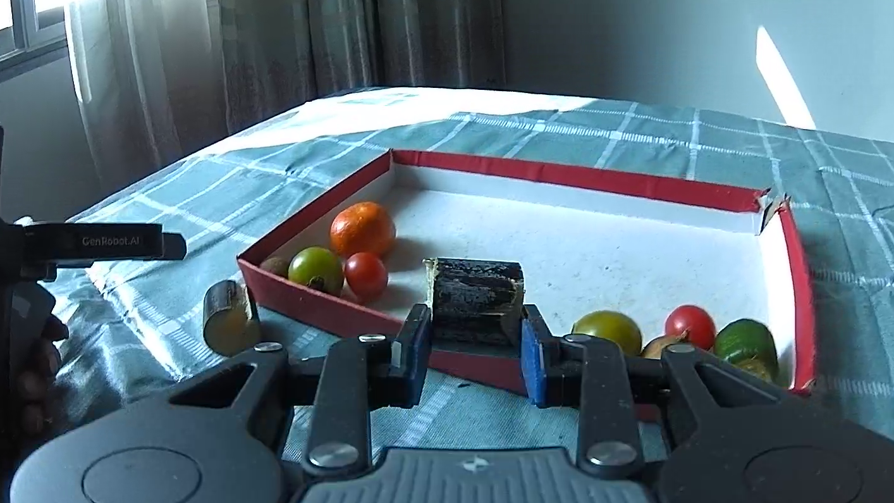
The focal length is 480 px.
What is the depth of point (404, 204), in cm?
38.5
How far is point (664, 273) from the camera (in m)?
0.28
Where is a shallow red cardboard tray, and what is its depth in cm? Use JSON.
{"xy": [652, 245], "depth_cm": 30.6}
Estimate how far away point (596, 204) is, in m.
0.35
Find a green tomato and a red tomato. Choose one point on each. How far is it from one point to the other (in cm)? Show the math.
Green tomato: pixel (315, 267), depth: about 25.8 cm
Red tomato: pixel (364, 271), depth: about 26.7 cm
Gap across the image: about 2.7 cm
Depth gap = 26.7 - 25.8 = 0.9 cm
Total distance = sqrt(gap across the image^2 + depth gap^2) = sqrt(2.7^2 + 0.9^2) = 2.8 cm
